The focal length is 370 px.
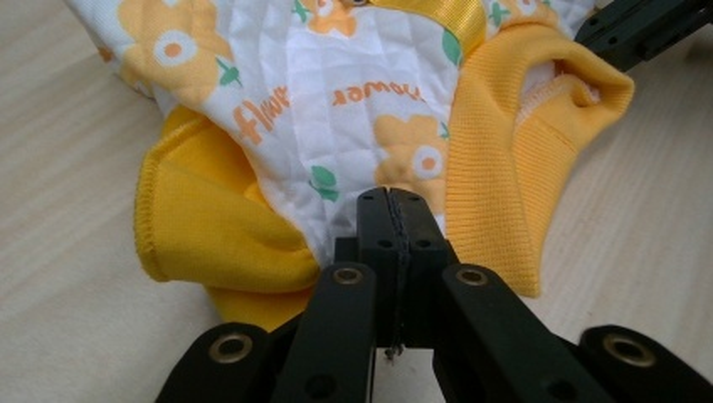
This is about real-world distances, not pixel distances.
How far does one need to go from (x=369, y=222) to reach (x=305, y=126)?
0.032 m

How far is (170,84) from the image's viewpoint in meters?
0.082

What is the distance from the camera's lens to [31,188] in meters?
0.111

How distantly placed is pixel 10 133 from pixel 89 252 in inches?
2.06

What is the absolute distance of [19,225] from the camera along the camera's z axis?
0.106m

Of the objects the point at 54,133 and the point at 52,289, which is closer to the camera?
the point at 52,289

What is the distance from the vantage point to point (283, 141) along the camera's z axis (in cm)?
9.0

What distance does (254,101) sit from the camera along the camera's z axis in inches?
3.42

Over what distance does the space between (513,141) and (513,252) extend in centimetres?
3.7

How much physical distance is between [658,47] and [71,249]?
0.217 m

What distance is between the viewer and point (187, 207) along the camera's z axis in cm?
7.4

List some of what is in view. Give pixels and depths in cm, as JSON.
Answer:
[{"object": "orange cuff", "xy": [209, 234], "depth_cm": 7.6}, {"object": "white quilted cloth", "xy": [337, 126], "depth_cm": 9.6}]

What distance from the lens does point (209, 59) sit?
3.33 inches

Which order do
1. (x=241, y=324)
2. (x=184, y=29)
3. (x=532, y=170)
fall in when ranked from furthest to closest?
(x=532, y=170)
(x=184, y=29)
(x=241, y=324)

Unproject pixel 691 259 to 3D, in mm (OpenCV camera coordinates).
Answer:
(130, 22, 141)

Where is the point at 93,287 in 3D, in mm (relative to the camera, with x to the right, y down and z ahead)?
(-74, 24, 102)

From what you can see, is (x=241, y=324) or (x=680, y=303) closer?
(x=241, y=324)

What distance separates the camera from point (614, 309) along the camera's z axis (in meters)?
0.125
